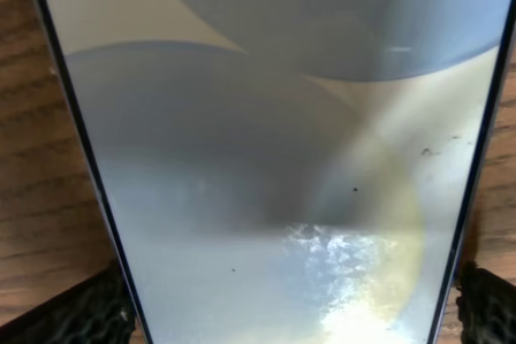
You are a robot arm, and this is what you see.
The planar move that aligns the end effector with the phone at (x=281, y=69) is zero centimetres to the left and six centimetres up.
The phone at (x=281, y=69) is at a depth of seven centimetres.
